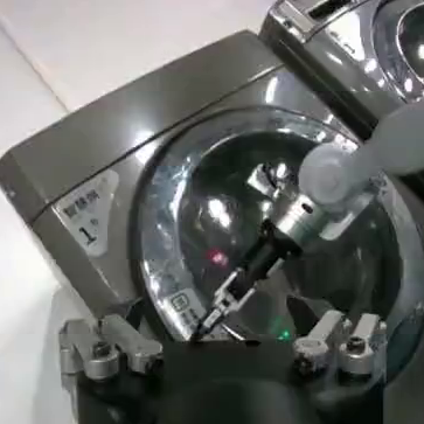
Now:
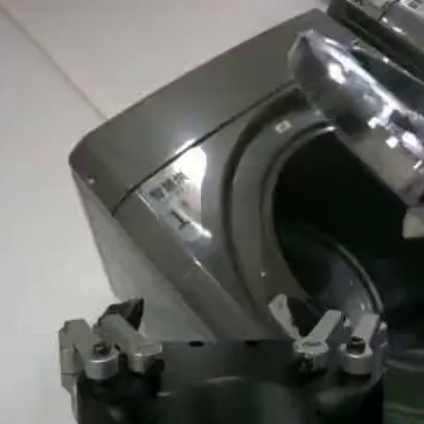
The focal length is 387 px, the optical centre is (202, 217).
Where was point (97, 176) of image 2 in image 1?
[18, 189]
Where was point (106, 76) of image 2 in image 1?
[63, 54]
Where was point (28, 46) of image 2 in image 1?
out of view
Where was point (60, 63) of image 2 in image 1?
[15, 36]
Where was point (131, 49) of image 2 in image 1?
[91, 27]
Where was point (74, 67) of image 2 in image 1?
[30, 41]
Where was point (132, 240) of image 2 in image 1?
[46, 250]
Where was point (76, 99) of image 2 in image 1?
[30, 77]
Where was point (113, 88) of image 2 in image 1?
[70, 67]
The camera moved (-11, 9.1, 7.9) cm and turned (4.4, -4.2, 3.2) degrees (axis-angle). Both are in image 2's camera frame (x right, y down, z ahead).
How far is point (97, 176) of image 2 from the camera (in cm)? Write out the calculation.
Match in image 1: (18, 189)
Lens distortion: small
With the camera's turn undone = (18, 189) rotated by (-4.4, 4.2, -3.2) degrees = (52, 228)
Shift in y = 228 - 176 = 52 px
Pixels from centre = 228 - 217 = 11 px
Depth = (focal length · move down - pixels from centre · move ahead) / shift = (387 · 9.1 - 11 · 7.9) / 52 = (3521.7 - 86.9) / 52 = 3434.8 / 52 = 66.1 cm
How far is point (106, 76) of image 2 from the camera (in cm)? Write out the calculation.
Match in image 1: (63, 54)
Lens distortion: small
With the camera's turn undone = (63, 54) rotated by (-4.4, 4.2, -3.2) degrees = (90, 98)
Shift in y = 98 - 76 = 22 px
Pixels from centre = 98 - 217 = -119 px
Depth = (focal length · move down - pixels from centre · move ahead) / shift = (387 · 9.1 - (-119) · 7.9) / 22 = (3521.7 - (-940.1)) / 22 = 4461.8 / 22 = 202.8 cm
